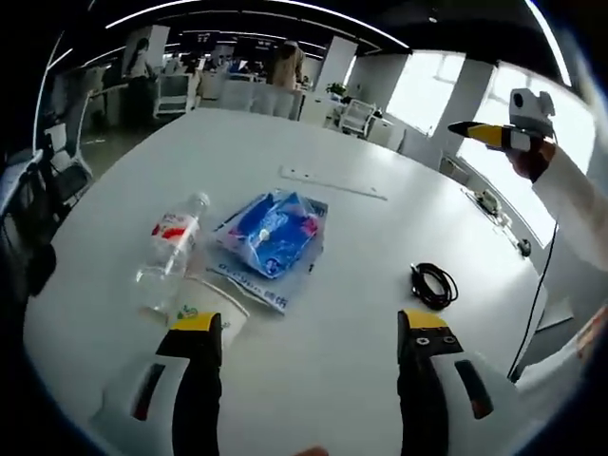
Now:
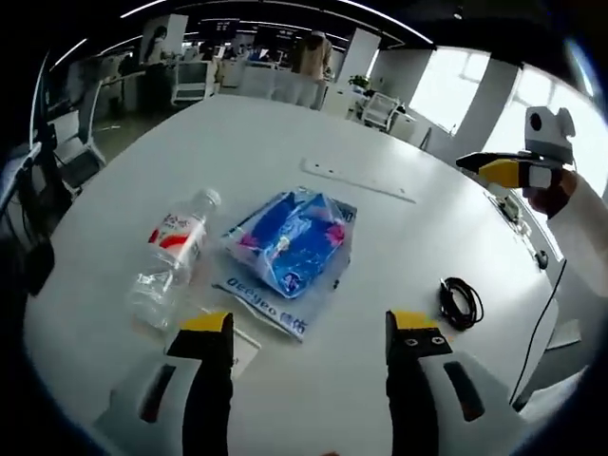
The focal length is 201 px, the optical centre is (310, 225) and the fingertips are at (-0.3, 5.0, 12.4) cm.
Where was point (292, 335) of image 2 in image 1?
[274, 309]
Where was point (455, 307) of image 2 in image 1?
[427, 288]
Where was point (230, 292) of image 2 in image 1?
[221, 274]
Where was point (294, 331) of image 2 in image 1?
[276, 305]
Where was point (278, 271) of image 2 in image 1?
[260, 256]
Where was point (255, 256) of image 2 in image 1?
[241, 243]
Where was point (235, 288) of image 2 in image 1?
[225, 271]
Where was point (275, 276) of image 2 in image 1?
[258, 259]
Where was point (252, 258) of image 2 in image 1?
[238, 246]
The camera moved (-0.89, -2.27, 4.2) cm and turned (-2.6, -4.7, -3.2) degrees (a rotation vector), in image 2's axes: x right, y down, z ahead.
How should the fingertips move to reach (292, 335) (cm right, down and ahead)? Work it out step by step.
Same point in image 1: (274, 309)
Lens distortion: too large to triangulate
Estimated depth ≈ 16.8 cm
Right of the camera ≈ -1.7 cm
Down from the camera ≈ 10.3 cm
From the fingertips = (right, down, depth) - fingertips = (-1.7, 10.3, 16.8) - (-0.3, 5.0, 12.4) = (-1.4, 5.3, 4.4) cm
Would closing now pinch that exact spot? no
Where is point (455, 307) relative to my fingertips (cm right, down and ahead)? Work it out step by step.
Same point in image 1: (427, 288)
Lens distortion: too large to triangulate
Estimated depth ≈ 23.3 cm
Right of the camera ≈ 22.7 cm
Down from the camera ≈ 12.7 cm
From the fingertips = (right, down, depth) - fingertips = (22.7, 12.7, 23.3) - (-0.3, 5.0, 12.4) = (23.0, 7.7, 10.9) cm
Would closing now pinch that exact spot? no
